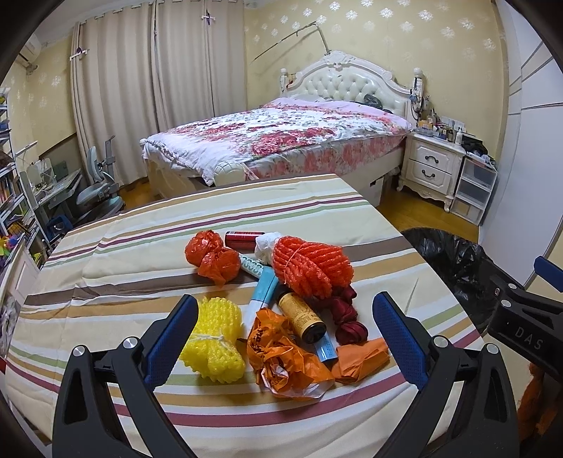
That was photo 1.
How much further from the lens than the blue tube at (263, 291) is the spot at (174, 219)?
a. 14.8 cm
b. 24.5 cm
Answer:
a
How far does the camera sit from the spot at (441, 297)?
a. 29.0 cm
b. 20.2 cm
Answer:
b
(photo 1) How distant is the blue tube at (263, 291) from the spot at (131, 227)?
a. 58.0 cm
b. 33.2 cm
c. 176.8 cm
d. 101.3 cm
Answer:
b
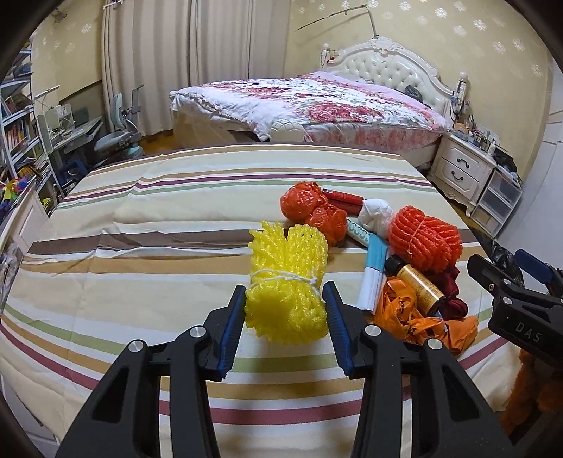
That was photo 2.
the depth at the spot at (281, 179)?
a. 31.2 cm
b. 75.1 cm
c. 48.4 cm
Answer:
a
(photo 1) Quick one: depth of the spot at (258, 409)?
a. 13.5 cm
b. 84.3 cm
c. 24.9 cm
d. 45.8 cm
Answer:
a
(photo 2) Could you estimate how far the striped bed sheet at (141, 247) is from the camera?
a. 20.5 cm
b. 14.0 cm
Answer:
a
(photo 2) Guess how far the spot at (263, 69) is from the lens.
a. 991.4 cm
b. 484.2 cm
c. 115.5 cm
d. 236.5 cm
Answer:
d
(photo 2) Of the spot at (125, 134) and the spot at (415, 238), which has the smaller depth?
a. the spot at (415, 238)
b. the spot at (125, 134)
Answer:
a
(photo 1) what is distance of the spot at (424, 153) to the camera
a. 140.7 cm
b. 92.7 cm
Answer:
a
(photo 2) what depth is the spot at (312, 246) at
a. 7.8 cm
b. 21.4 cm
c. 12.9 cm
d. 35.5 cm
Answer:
c
